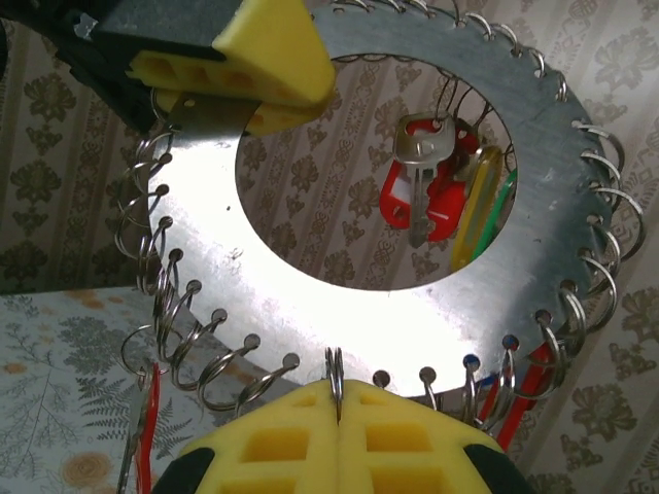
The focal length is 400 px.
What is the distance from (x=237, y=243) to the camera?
4.52 inches

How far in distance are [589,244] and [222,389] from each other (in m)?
0.526

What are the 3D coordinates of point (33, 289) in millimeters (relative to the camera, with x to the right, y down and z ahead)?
(-520, 75, 691)

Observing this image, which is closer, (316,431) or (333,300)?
(316,431)

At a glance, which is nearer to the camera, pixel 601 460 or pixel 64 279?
pixel 601 460

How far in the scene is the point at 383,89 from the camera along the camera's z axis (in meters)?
0.675

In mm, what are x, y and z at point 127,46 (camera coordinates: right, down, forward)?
(-60, -58, 116)

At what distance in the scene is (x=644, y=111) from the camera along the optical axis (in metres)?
0.476

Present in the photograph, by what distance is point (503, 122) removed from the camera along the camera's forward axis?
0.128 m

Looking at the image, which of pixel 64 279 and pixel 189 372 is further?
pixel 64 279

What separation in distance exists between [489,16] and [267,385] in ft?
2.135

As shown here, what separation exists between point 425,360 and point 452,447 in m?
0.040

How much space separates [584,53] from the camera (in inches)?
20.11

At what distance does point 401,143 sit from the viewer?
159mm

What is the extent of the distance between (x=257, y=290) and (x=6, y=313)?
2.022ft

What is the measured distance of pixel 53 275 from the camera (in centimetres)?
70.7

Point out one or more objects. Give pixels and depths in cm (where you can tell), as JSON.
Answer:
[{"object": "keyring", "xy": [309, 298]}, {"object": "silver key", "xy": [417, 165], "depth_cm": 15.5}, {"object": "yellow tag", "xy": [480, 211], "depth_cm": 13.6}, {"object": "red tag", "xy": [438, 206], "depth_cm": 15.7}]

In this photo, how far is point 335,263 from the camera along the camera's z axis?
0.723 m
